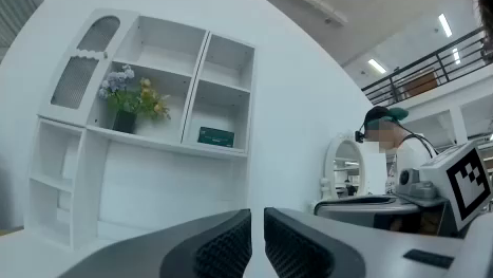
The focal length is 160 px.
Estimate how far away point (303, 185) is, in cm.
107.5
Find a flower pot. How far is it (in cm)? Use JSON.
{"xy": [130, 104], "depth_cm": 62.4}
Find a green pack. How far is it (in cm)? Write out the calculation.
Pixel: (216, 137)
Endpoints: (199, 134), (233, 139)
Size in pixels = sqrt((233 - 199)^2 + (139 - 134)^2) = 34 px
Real size ≈ 15.6 cm
Depth = focal length * real size / size in pixels = 160 * 15.6 / 34 = 73.4 cm
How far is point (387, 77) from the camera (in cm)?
335.0
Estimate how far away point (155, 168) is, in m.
0.754
